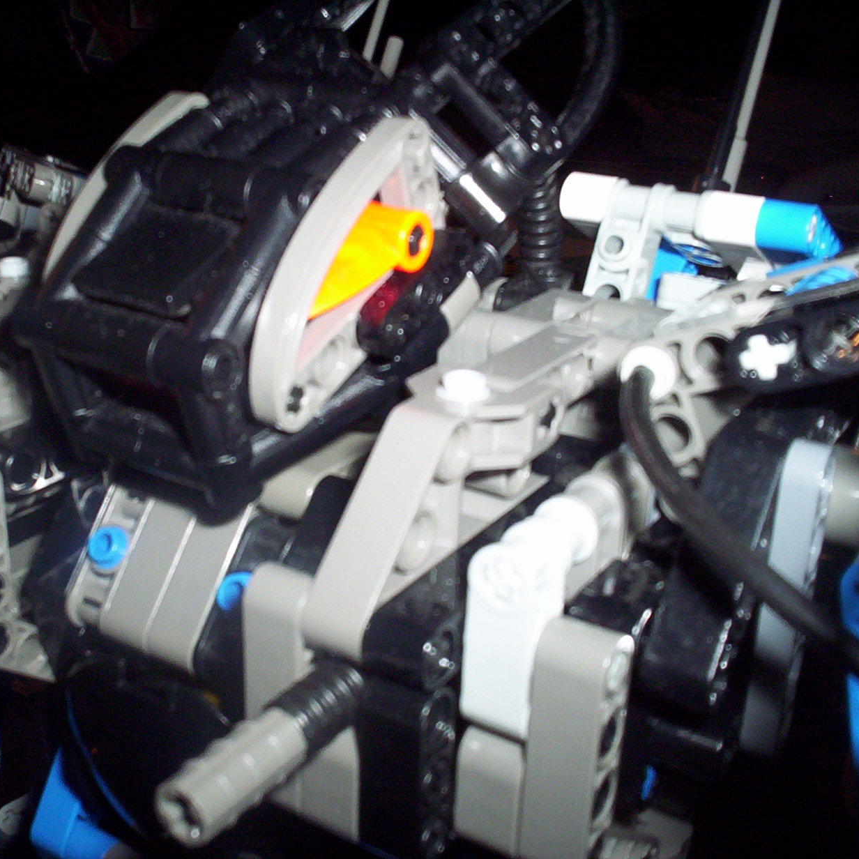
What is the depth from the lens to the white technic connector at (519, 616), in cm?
13.9
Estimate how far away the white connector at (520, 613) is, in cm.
13.9
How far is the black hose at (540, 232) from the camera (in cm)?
22.0
